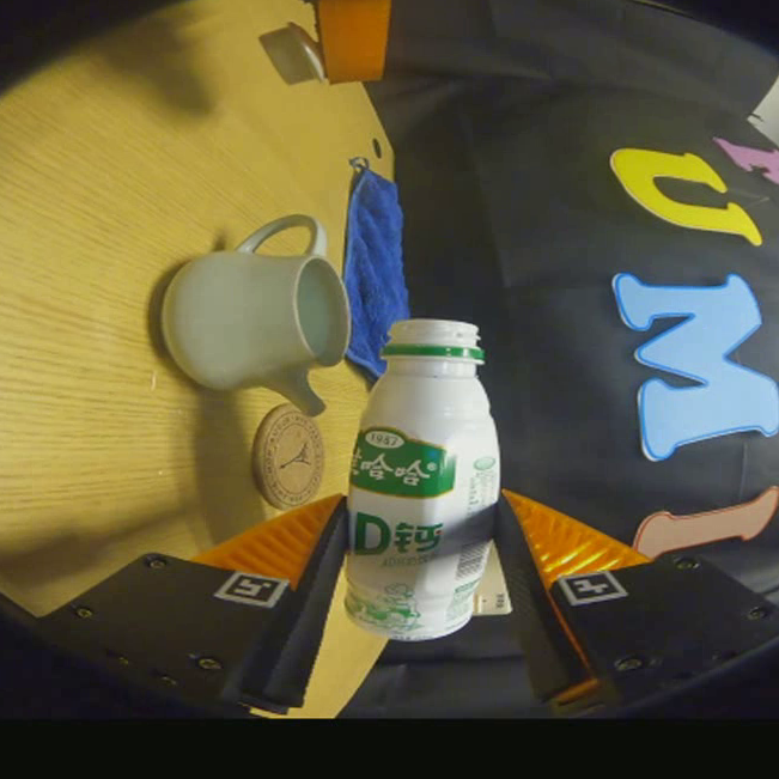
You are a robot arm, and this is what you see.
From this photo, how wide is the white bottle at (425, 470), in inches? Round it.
2 inches
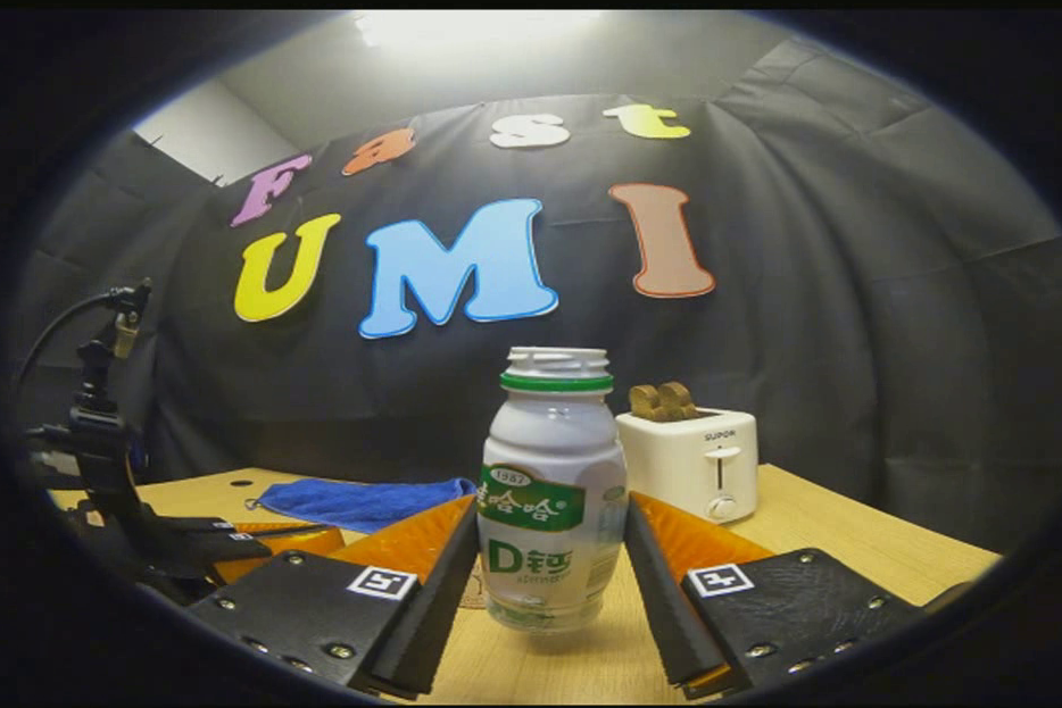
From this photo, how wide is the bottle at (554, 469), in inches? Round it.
2 inches
